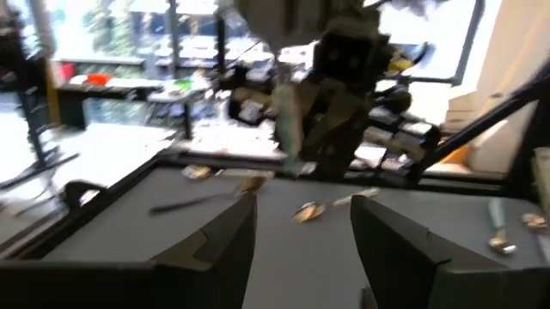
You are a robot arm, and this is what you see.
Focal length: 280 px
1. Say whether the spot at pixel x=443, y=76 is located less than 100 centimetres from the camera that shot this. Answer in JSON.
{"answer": false}
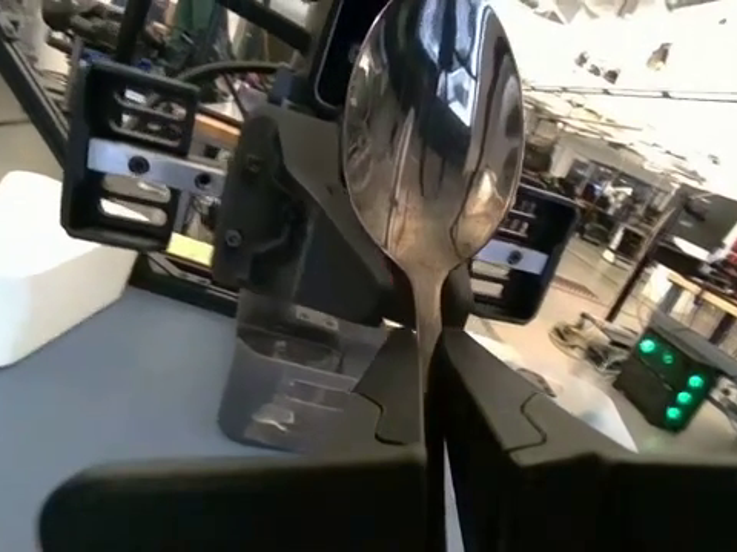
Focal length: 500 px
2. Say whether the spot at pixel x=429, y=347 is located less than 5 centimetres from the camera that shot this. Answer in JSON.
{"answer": false}
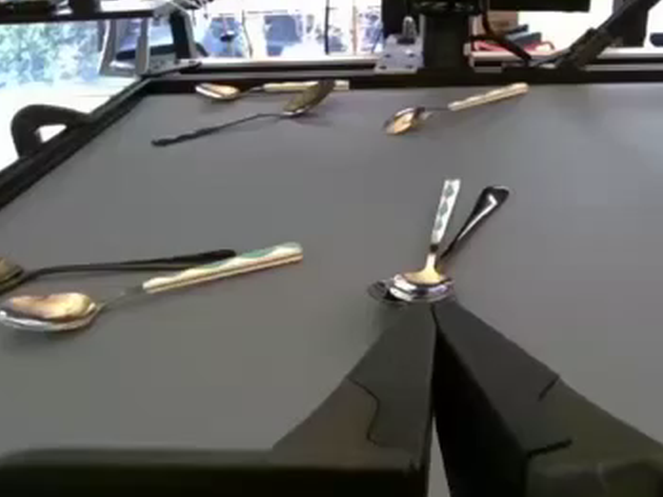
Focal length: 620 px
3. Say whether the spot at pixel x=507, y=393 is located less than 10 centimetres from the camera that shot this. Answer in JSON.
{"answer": true}
